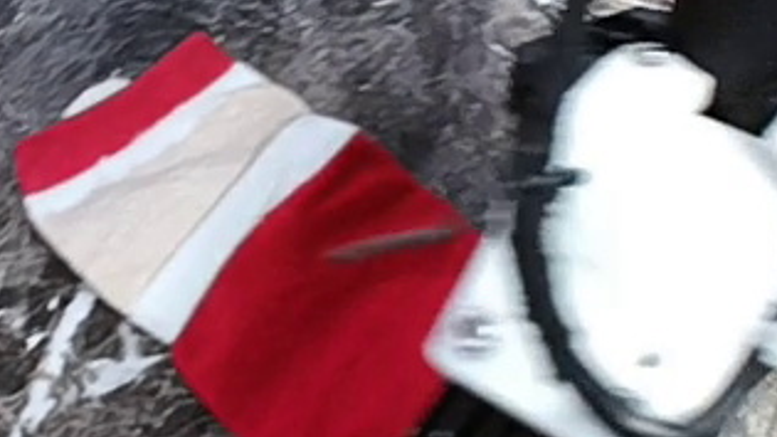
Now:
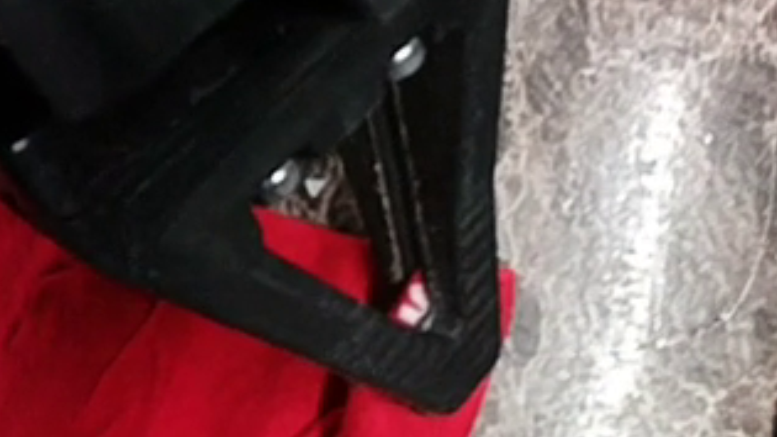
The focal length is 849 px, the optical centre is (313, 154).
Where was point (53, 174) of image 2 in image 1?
moved
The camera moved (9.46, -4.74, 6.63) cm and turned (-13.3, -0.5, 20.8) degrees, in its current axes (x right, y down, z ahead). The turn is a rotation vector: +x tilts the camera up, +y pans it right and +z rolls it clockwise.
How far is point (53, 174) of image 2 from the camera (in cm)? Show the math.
Same point in image 1: it moved, so can't triangulate
Depth by eye ≈ 7.0 cm
